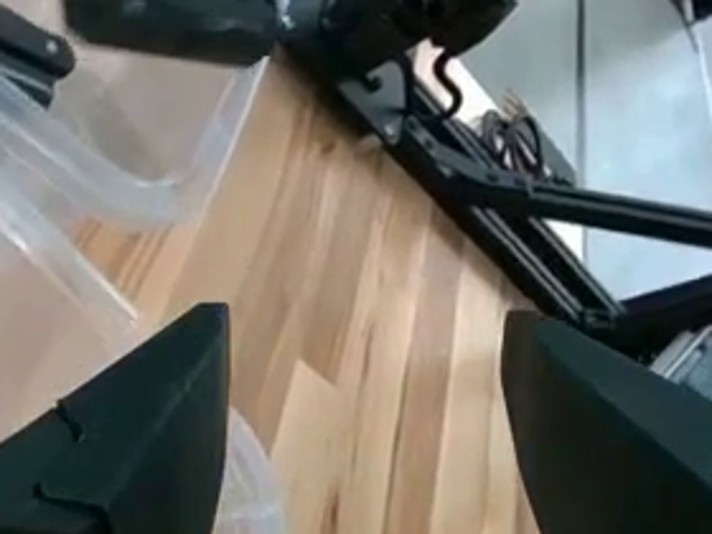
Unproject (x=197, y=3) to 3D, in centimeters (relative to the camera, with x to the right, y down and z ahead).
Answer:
(-3.9, -6.4, 19.5)

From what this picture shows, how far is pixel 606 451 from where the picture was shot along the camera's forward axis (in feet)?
0.27

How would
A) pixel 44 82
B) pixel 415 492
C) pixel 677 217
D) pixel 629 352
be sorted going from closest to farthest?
pixel 44 82
pixel 415 492
pixel 677 217
pixel 629 352

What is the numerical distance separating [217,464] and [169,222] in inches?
5.21

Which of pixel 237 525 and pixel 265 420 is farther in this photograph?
pixel 265 420

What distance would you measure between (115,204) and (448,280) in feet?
1.43

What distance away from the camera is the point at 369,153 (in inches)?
23.42

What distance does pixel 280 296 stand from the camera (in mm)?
472

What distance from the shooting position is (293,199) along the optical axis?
0.51 m

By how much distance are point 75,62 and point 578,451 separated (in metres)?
0.35

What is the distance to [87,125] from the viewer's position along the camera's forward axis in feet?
1.30

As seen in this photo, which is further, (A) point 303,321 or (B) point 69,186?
(A) point 303,321

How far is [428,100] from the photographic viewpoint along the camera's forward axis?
63.9 cm

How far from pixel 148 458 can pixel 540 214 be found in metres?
0.59

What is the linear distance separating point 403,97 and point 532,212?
0.13 metres

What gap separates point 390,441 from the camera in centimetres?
50.8

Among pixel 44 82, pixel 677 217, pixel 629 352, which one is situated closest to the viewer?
pixel 44 82

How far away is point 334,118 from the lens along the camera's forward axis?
1.882 ft

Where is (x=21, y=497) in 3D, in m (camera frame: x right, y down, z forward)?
(-0.025, 0.017, 0.060)

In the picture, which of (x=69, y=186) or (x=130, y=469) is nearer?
(x=130, y=469)

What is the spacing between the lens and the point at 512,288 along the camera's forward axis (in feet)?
2.29

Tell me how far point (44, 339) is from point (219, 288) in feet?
0.36

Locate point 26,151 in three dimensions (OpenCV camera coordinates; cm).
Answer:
(-7.7, -2.7, 18.6)
